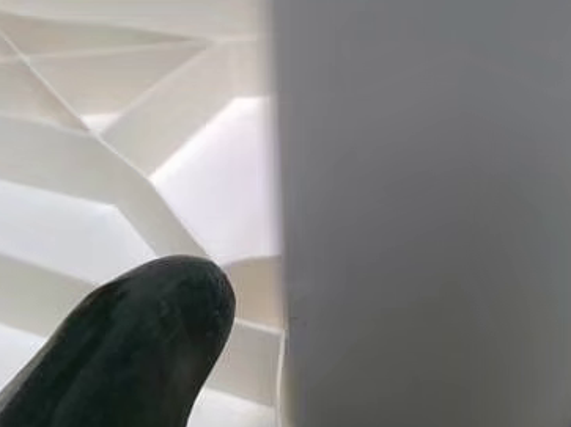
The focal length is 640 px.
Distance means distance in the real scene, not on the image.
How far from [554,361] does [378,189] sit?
0.093 ft

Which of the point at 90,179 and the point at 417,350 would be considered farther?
the point at 90,179

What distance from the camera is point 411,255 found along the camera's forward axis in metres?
0.06

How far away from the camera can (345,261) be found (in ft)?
0.21

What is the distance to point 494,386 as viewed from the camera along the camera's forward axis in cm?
6.5

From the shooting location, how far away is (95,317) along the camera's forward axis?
0.238ft

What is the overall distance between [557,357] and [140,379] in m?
0.04

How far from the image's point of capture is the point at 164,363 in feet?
0.24

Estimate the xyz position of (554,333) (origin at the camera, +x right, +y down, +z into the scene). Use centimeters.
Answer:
(2.8, 1.3, 6.3)

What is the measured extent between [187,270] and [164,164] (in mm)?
180

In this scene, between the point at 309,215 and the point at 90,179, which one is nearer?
the point at 309,215

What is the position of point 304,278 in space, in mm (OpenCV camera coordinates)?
(2, 7, 73)

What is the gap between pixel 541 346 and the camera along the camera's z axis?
0.208 ft

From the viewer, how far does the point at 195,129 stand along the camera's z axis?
0.28 m

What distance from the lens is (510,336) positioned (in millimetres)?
62

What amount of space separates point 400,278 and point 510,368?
0.052ft

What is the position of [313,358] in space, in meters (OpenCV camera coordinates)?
(0.004, 0.017, 0.076)

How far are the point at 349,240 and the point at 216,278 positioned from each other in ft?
0.10

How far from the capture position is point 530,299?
6.0 centimetres

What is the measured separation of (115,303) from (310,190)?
0.089ft
